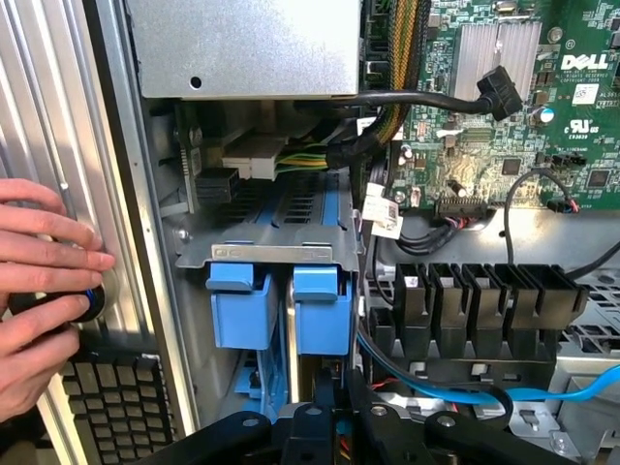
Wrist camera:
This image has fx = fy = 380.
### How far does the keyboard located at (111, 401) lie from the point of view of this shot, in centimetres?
Roughly 35 cm

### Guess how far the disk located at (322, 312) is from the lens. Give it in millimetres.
Roughly 144 mm

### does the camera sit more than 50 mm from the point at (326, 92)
Yep

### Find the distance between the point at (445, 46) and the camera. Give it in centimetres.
Roughly 23 cm

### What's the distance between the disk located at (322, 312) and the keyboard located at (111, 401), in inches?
Roughly 12 in

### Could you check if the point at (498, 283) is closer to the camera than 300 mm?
Yep

